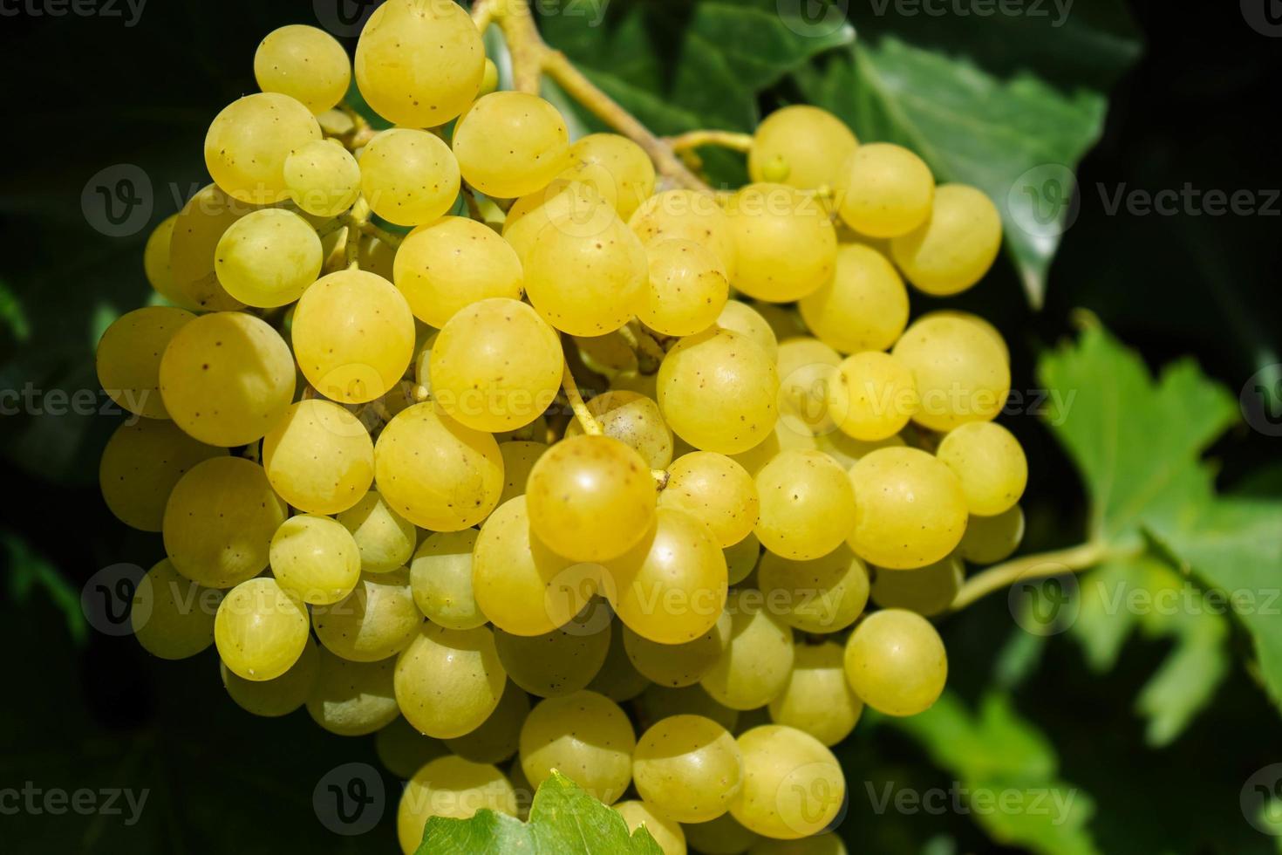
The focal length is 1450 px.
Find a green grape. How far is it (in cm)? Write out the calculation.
Position in the image: (352, 336)
Edges: (349, 270), (357, 403)
Size in the image = sqrt((357 - 349)^2 + (403 - 270)^2) = 133 px
True size: about 1.7 cm
Distance = focal length * true size / size in the image = 1450 * 1.7 / 133 = 18.5 cm
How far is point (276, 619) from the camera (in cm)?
19.3
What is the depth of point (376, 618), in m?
0.200
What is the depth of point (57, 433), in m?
0.245
